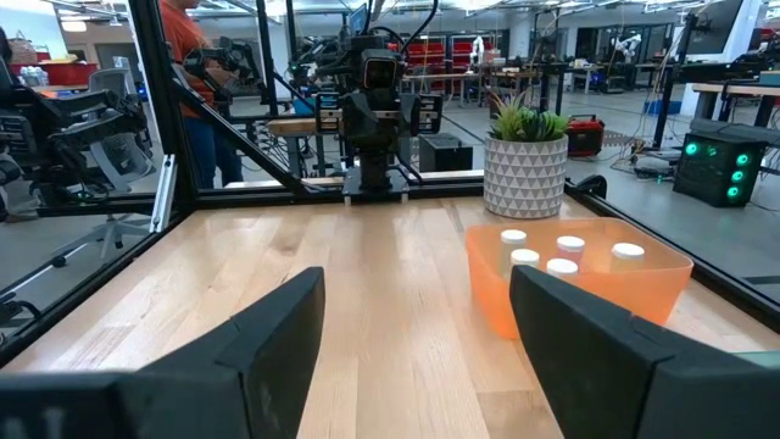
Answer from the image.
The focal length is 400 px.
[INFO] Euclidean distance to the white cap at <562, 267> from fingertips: 30.6cm
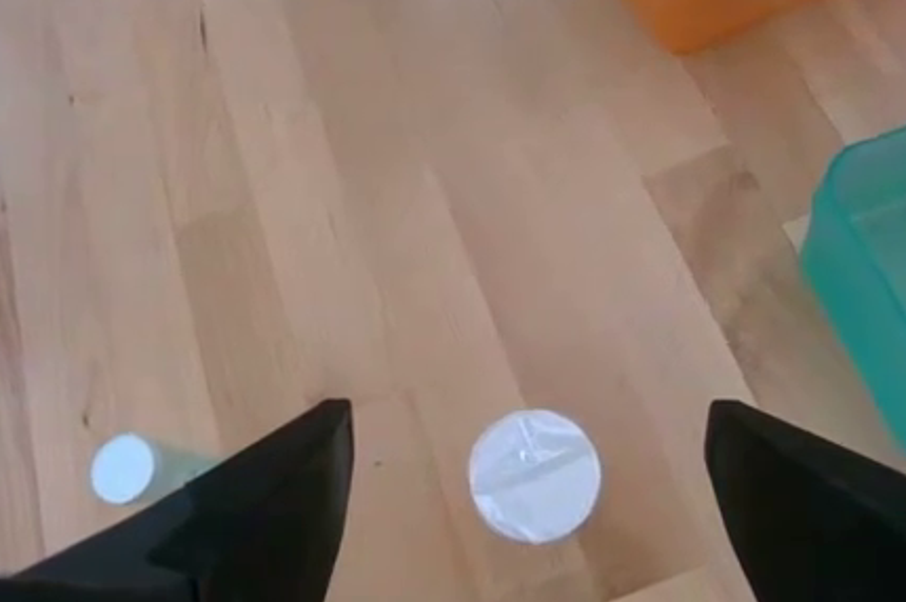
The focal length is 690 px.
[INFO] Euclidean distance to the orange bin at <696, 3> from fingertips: 29.0cm
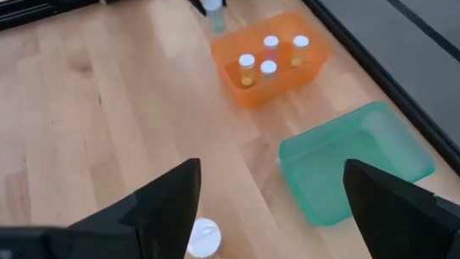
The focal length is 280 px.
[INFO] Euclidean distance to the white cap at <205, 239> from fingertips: 26.0cm
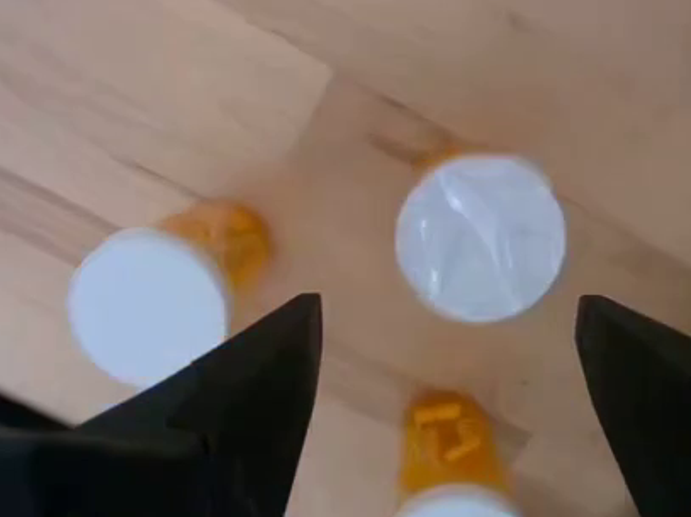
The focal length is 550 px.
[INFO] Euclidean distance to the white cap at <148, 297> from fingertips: 9.9cm
